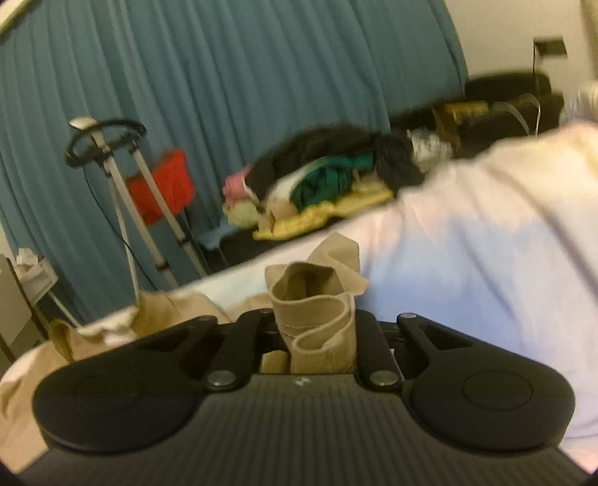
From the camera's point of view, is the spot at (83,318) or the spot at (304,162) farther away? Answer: The spot at (83,318).
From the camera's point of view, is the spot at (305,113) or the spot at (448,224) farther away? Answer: The spot at (305,113).
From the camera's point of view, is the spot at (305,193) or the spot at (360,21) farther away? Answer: The spot at (360,21).
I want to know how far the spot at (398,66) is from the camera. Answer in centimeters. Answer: 120 cm.
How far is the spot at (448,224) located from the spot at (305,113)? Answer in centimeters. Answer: 113 cm.
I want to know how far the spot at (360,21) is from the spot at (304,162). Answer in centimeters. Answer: 91 cm.
